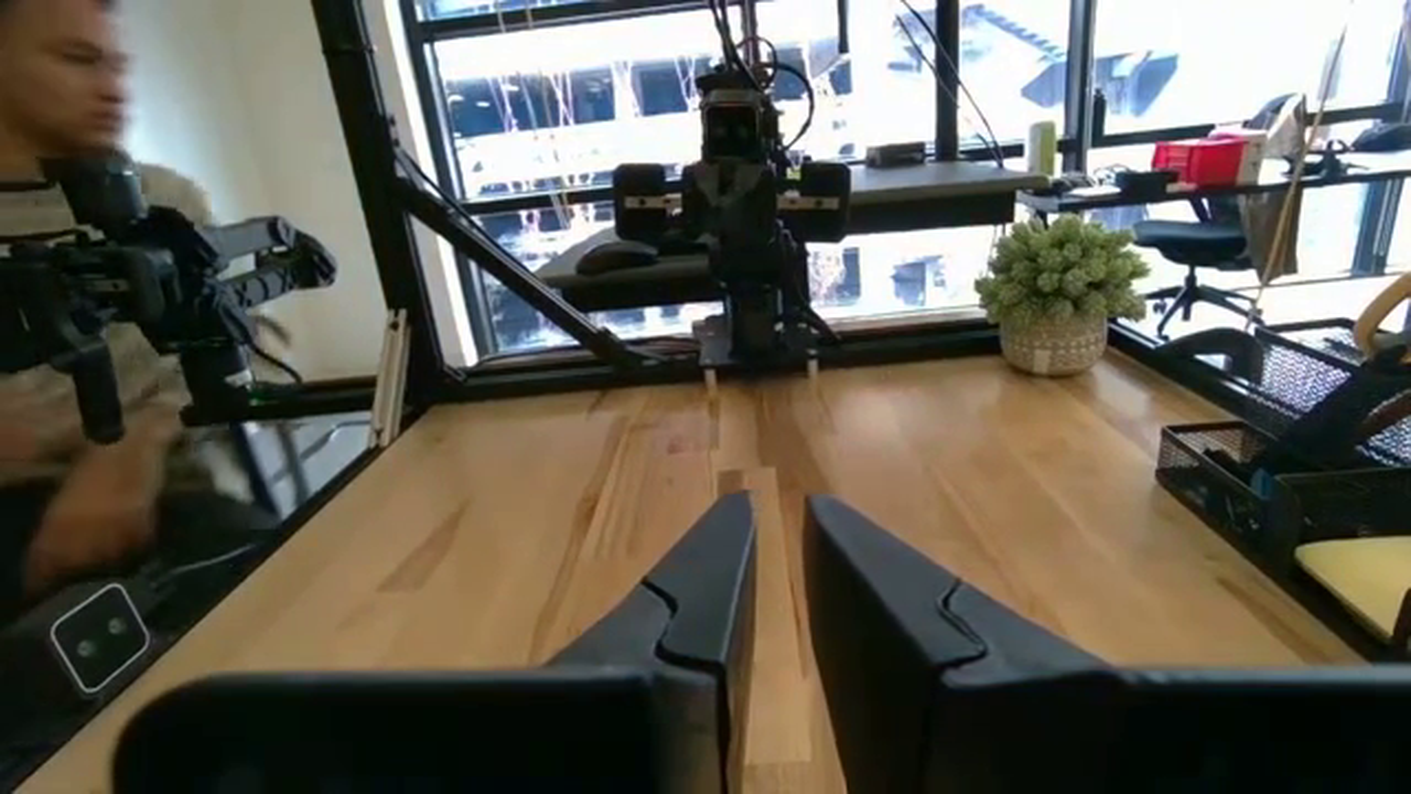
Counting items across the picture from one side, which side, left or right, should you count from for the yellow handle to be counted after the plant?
Left.
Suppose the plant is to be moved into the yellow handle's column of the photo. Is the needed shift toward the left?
No.
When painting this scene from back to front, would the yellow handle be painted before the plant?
No.
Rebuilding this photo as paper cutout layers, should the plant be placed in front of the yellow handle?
No.
